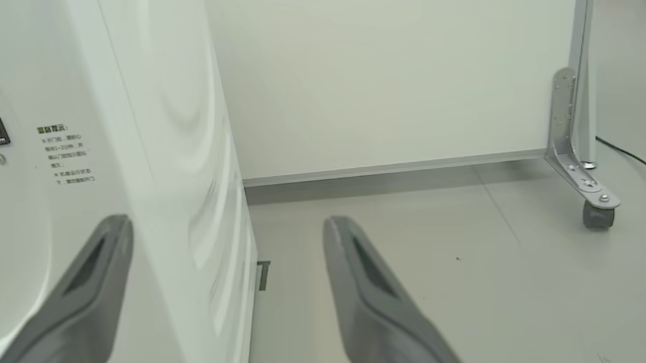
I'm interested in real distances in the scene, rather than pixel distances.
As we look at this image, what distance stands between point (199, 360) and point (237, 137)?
615mm

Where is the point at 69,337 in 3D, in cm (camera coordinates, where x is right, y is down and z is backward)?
(-4.0, 2.5, -6.9)

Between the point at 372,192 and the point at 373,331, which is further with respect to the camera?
the point at 372,192

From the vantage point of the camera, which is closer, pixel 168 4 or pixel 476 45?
pixel 168 4

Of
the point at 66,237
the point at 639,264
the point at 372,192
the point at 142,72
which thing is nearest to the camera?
the point at 66,237

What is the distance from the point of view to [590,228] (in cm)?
94.8

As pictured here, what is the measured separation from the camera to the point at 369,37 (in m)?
0.930

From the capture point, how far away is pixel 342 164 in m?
1.042

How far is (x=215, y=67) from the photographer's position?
720 mm

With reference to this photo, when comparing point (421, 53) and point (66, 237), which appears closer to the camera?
point (66, 237)

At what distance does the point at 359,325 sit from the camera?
8.9 cm

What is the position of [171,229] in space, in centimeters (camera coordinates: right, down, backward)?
(-13.2, 4.1, -41.0)

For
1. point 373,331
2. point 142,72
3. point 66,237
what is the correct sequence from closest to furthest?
point 373,331 < point 66,237 < point 142,72

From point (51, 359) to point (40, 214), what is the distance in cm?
32.2

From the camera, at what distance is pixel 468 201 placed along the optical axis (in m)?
1.065

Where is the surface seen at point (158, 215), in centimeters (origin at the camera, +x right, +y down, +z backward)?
(-13.4, 2.7, -38.1)

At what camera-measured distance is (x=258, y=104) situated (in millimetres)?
971

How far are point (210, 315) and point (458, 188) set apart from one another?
732 millimetres

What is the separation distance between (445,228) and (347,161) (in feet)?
0.738

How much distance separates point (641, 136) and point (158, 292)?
1.199 meters

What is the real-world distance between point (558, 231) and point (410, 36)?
42.6 centimetres

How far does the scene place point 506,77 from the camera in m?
0.981

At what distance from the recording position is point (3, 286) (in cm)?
37.6
